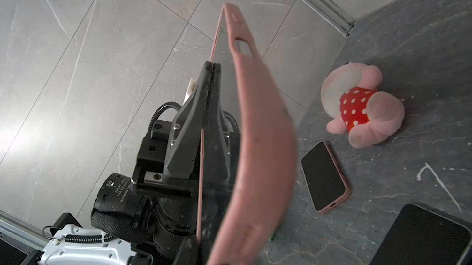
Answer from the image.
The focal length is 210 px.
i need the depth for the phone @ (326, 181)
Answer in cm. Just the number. 41.0
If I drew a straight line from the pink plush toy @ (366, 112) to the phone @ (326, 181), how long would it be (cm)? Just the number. 14.4
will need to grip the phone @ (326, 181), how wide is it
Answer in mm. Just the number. 73
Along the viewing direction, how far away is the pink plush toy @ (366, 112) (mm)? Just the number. 332
